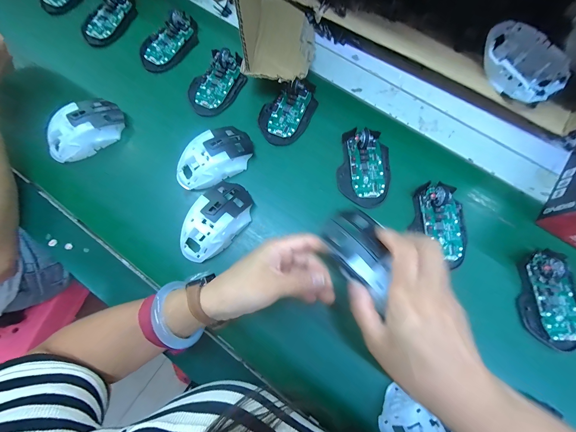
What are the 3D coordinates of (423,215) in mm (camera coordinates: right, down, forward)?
(185, -1, 330)

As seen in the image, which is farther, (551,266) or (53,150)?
(53,150)

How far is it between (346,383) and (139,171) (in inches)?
17.95

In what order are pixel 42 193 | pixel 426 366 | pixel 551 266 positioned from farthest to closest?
pixel 42 193 → pixel 551 266 → pixel 426 366

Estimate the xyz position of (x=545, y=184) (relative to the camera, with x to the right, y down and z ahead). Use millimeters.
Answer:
(369, -45, 348)

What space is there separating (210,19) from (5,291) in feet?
2.040

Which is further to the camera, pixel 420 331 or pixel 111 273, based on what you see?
pixel 111 273

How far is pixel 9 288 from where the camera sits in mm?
455

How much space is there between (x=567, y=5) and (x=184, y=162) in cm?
53.9

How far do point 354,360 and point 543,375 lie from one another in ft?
0.950

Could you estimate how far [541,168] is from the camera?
0.354 m

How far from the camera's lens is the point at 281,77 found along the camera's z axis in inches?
13.91

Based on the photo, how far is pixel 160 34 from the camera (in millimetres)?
404

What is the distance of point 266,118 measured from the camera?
374 mm

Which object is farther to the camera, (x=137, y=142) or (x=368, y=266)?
(x=137, y=142)

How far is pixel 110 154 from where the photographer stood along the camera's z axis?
14.96 inches

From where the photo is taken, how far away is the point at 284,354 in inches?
12.06

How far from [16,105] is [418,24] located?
0.617 m

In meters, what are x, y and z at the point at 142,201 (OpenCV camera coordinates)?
(-0.283, -0.028, 0.473)

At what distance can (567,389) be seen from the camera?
0.323 meters

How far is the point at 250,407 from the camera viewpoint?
225mm

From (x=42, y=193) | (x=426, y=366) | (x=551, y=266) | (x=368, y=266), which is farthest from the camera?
(x=42, y=193)

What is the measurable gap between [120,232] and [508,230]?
2.277ft
